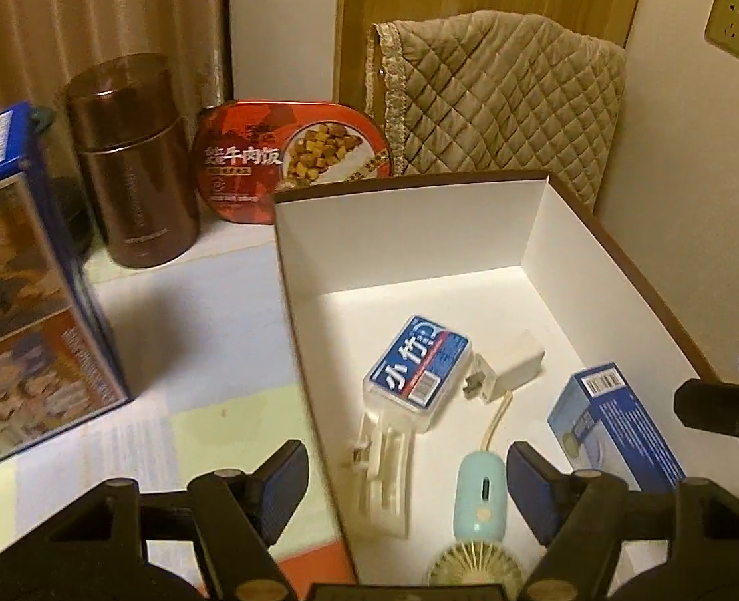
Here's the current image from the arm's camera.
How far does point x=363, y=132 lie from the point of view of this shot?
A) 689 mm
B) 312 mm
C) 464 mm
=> C
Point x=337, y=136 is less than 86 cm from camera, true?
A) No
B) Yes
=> B
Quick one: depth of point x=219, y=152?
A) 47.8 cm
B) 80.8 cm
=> A
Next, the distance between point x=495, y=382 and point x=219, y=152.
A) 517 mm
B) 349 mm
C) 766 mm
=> B
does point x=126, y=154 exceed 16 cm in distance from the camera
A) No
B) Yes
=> B
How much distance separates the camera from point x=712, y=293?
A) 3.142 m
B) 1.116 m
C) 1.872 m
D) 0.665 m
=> D
